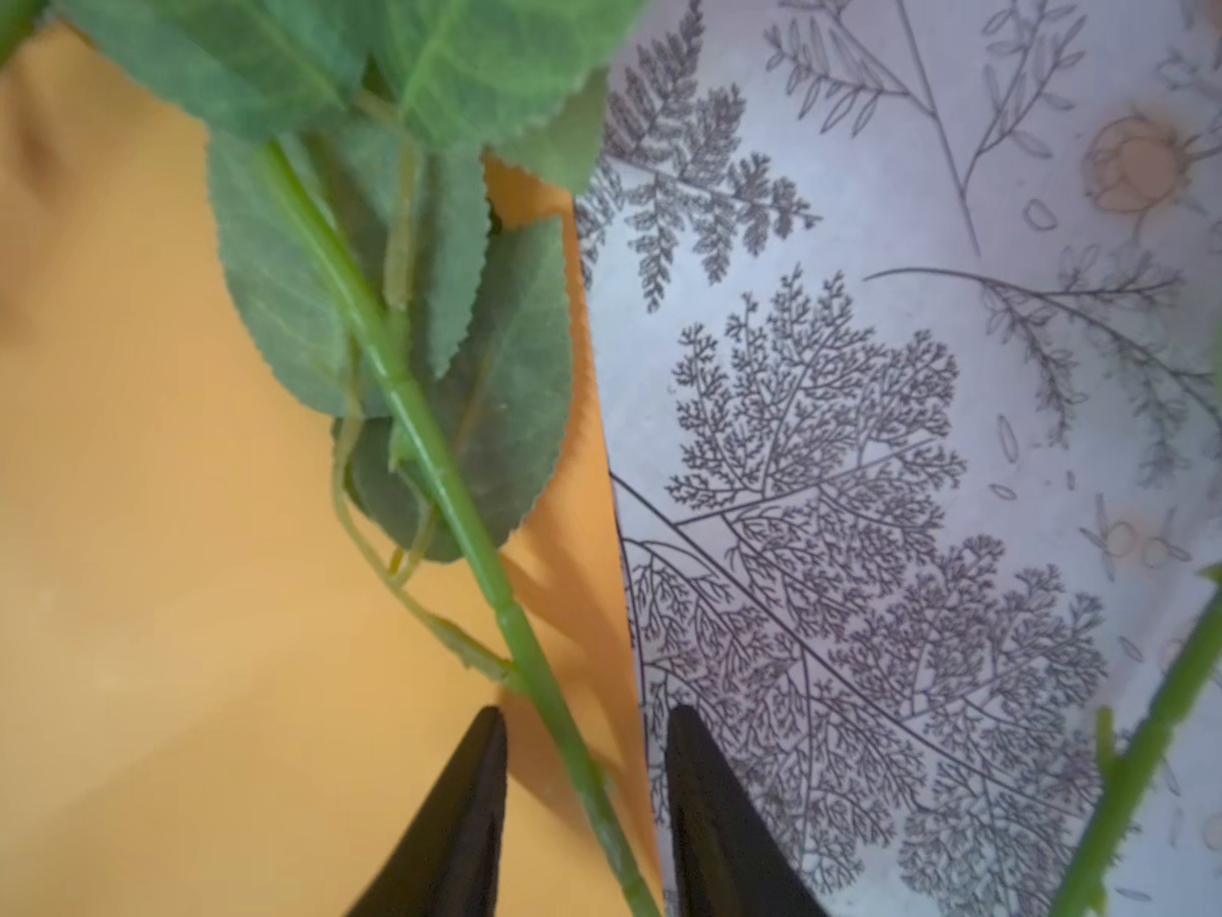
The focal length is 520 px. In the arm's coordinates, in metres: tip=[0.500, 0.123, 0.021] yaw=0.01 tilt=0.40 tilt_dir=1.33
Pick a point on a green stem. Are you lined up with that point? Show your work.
Green stem: pixel (1152, 737)
Spot straight below the gripper: (579, 741)
Offset right in the image ≈ 0.119 m
Offset up in the image ≈ -0.007 m
Image right, in the arm's axes = (cos(yaw), sin(yaw)) = (cos(0.01), sin(0.01)) = (1.000, 0.010)
Image up, in the arm's axes = (-sin(yaw), cos(yaw)) = (-0.010, 1.000)
Move = offset right * image right + offset up * image up = 0.119 * (1.000, 0.010) + (-0.007) * (-0.010, 1.000) = (0.119, -0.006) m
Goal = tip + move = (0.500, 0.123) + (0.119, -0.006) = (0.619, 0.117) m
Distance to move = sqrt(0.119^2 + (-0.006)^2) = 0.119 m
Lined up (within 0.02 m)? 0.119 >= 0.02, so no
